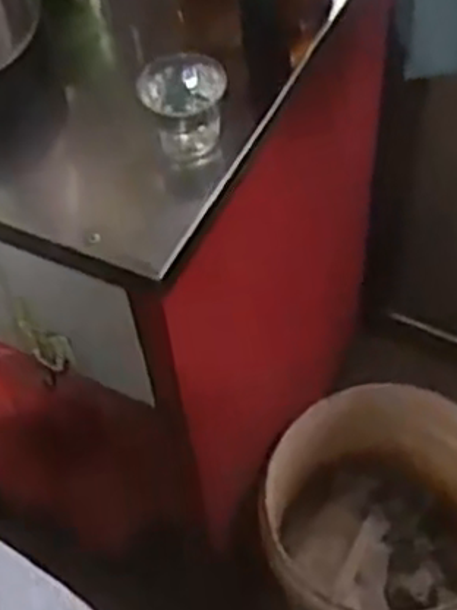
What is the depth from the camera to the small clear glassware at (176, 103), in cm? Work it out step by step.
Edges: (181, 52), (181, 167)
Actual size across the view ≈ 7.3 cm
Size in pixels = 167 - 52 = 115 px
Focal length ≈ 940 px
Depth = focal length × actual size / size in pixels = 940 × 7.3 / 115 = 59.7 cm
